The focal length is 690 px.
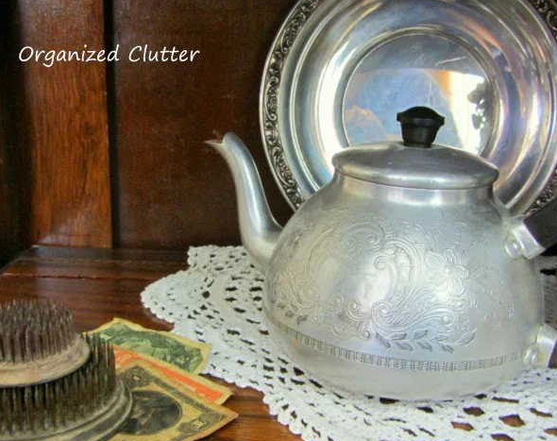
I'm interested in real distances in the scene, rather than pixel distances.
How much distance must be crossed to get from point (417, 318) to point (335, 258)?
0.22 ft

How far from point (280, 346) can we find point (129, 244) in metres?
0.38

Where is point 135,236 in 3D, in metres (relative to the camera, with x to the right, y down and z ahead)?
(-0.17, 0.02, 0.83)

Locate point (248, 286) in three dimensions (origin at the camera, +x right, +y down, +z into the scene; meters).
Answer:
(-0.03, 0.07, 0.70)

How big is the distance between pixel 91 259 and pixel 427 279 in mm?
458

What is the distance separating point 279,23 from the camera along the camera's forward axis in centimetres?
76

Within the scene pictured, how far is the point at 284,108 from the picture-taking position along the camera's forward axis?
755 mm

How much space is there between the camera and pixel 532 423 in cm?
48

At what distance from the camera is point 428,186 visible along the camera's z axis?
0.45m

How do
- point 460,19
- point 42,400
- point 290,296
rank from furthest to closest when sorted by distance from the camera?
point 460,19 → point 290,296 → point 42,400

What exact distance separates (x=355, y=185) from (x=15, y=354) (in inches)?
9.6

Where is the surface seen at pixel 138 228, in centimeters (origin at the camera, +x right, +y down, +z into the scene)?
(-17, 1, 83)

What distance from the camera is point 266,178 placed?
81 cm

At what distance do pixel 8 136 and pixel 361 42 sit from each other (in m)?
0.40

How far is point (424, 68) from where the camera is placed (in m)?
0.75

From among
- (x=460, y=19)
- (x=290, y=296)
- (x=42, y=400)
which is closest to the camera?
(x=42, y=400)

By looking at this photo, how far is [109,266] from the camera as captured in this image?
758mm

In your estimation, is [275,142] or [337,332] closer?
[337,332]

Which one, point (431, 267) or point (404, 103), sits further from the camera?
point (404, 103)

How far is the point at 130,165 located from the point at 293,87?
0.69 ft

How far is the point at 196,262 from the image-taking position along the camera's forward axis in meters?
0.77

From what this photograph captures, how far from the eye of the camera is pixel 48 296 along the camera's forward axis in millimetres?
677
